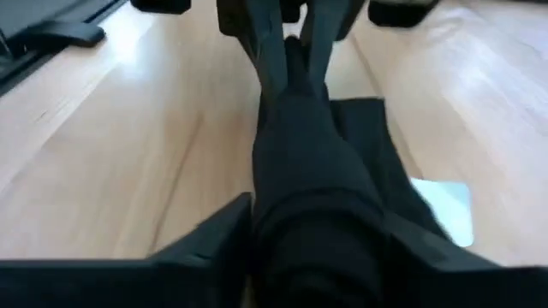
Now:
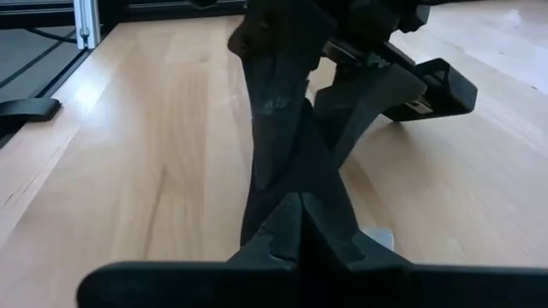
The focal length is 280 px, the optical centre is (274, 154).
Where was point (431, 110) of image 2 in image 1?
moved
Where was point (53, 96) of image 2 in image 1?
[99, 24]
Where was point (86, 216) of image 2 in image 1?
[115, 147]
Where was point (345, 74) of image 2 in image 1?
moved
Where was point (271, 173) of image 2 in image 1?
moved
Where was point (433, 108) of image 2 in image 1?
moved
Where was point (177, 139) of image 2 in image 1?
[217, 91]
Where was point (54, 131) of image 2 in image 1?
[95, 59]
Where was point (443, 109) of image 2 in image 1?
moved
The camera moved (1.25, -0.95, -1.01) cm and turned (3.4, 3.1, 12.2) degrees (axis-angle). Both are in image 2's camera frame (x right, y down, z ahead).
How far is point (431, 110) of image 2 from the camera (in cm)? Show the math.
In image 1: it moved, so can't triangulate
Depth by eye ≈ 17.7 cm
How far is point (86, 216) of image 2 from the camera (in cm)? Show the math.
In image 1: (115, 147)
Lens distortion: small
Corrected for the turn = (115, 147) rotated by (-3.4, -3.1, -12.2) degrees = (98, 200)
Shift in y = 200 − 216 = -16 px
Pixels from centre = 200 − 154 = 46 px
Depth = (focal length × move down − pixels from centre × move ahead) ÷ shift = (280 × (-0.95) − 46 × (-1.01)) ÷ (-16) = (-266 − (-46.46)) ÷ (-16) = -219.54 ÷ (-16) = 13.7 cm
